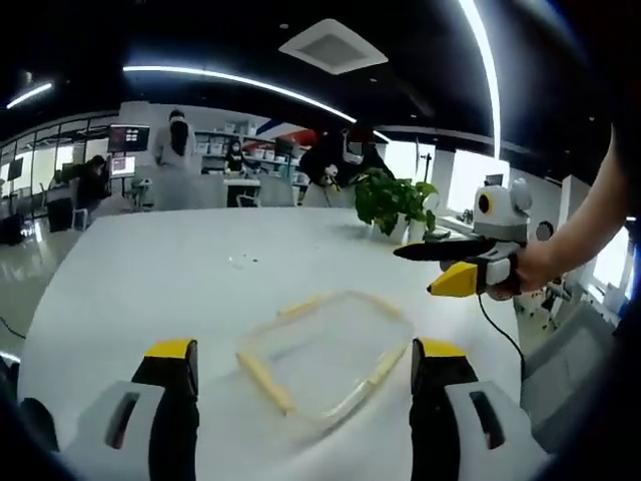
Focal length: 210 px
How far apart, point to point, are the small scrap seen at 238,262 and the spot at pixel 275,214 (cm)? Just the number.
55.1
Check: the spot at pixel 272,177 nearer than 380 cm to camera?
yep
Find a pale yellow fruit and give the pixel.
not in view
